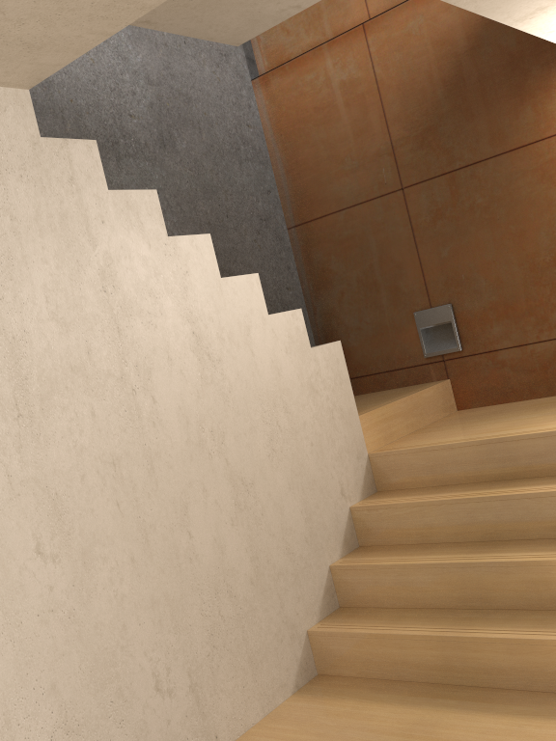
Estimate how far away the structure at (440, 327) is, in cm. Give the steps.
Endpoints: (432, 307), (443, 354)
Real span ≈ 26.7 cm
Span in pixels = √((443 - 432)² + (354 - 307)²) = 48 px
Focal length ≈ 860 px
Depth = focal length × real span / span in pixels = 860 × 26.7 / 48 = 478.4 cm
